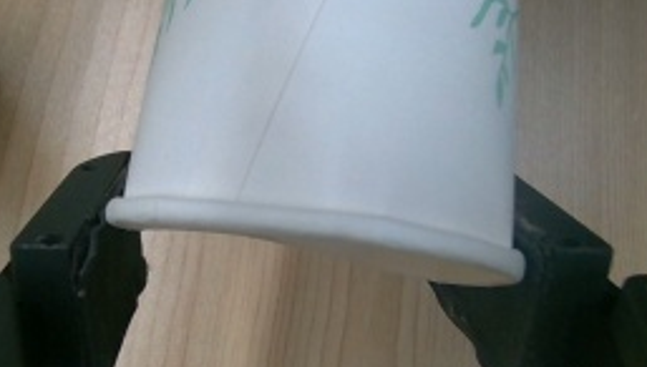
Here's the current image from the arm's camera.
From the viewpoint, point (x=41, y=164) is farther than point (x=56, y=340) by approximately 10.8 cm.
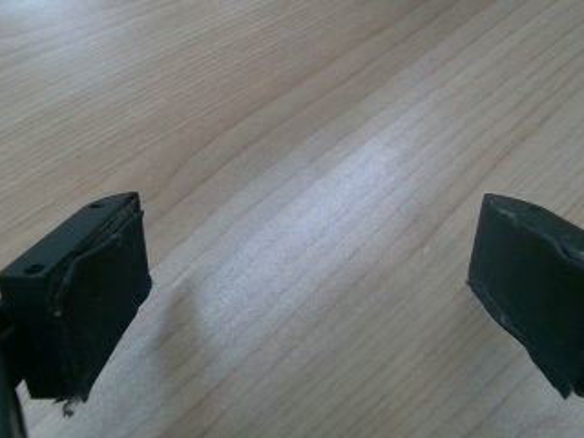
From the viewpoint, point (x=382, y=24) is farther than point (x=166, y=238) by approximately 4.7 cm.
